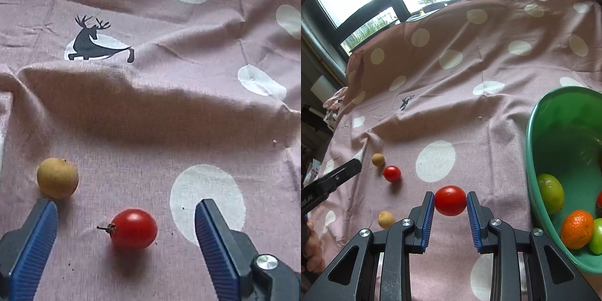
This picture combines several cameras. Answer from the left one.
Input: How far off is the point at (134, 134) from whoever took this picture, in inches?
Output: The point at (134, 134) sits about 8.9 in away.
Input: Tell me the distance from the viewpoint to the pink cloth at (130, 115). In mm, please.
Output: Looks like 221 mm.
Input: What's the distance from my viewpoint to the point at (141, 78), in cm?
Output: It's roughly 22.5 cm from the lens.
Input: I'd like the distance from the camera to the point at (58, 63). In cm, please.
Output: The camera is 20.3 cm from the point at (58, 63).
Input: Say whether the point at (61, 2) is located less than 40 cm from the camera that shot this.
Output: yes
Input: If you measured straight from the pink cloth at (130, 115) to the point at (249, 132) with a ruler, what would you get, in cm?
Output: Somewhere around 11.2 cm.
